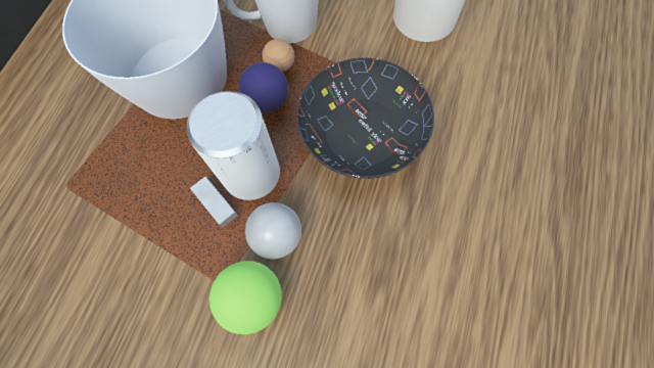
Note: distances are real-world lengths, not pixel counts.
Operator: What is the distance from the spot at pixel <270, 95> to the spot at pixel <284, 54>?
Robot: Approx. 6.5 cm.
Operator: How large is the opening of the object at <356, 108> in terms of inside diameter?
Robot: Approx. 14.7 cm.
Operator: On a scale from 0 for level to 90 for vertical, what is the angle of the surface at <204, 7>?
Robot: Approx. 80°.
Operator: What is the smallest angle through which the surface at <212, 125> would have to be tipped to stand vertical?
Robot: Approx. 90°.
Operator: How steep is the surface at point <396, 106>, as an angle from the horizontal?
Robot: Approx. 41°.
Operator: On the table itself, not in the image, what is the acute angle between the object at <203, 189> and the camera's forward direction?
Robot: Approx. 37°.
